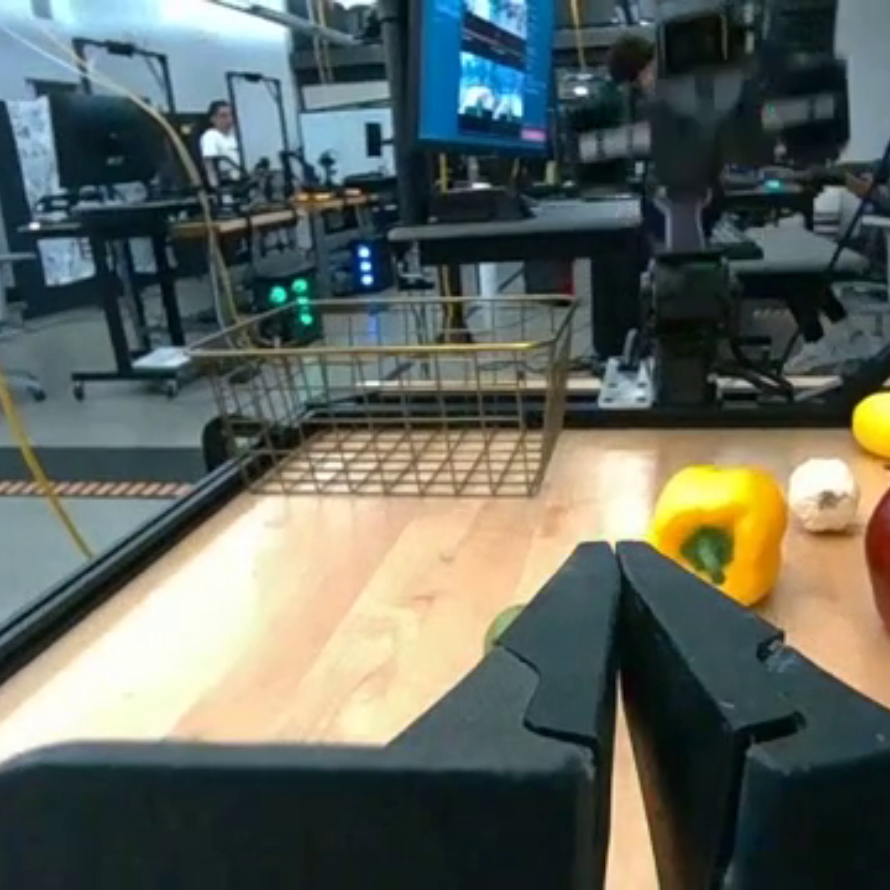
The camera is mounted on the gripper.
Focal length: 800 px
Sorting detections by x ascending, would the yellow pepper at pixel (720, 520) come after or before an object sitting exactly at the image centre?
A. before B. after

B.

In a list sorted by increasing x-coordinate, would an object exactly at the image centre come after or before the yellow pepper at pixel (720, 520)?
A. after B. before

B.

